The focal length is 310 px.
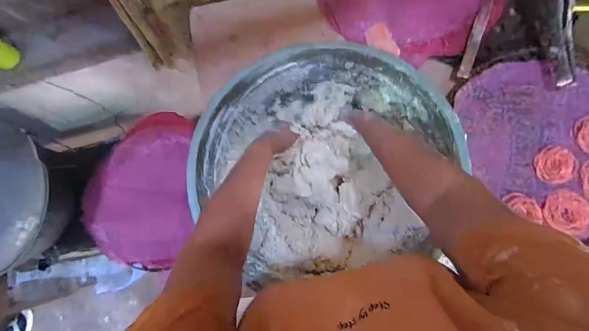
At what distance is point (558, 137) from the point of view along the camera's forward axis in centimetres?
63.0

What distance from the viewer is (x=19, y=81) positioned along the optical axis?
3.151 ft

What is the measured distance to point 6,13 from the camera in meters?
0.803

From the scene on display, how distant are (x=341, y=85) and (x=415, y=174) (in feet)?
0.818

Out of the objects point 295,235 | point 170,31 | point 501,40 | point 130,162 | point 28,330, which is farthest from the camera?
point 28,330

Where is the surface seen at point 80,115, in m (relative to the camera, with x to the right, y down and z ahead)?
(-0.836, -0.194, 1.186)

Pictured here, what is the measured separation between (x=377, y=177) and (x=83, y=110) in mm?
1170

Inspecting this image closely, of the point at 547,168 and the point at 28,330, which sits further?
the point at 28,330

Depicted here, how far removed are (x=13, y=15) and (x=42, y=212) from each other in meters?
0.546

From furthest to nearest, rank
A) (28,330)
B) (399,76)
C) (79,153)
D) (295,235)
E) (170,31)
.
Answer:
(28,330) → (79,153) → (170,31) → (295,235) → (399,76)

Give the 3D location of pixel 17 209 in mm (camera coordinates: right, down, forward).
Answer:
(-811, 128, 880)

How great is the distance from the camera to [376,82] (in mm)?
565

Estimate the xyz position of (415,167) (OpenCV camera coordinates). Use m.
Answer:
(0.158, 0.003, 0.419)

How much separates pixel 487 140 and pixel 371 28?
332 millimetres

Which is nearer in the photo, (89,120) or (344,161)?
(344,161)

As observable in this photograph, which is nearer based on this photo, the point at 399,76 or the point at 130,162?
the point at 399,76

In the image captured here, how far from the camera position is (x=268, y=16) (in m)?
0.671

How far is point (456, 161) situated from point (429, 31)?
31.7cm

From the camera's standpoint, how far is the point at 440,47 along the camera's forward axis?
0.662m

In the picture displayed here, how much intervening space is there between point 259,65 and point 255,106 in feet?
0.318

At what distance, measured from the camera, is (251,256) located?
0.519 m

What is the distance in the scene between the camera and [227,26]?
684 mm

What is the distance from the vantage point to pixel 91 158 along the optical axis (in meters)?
1.209
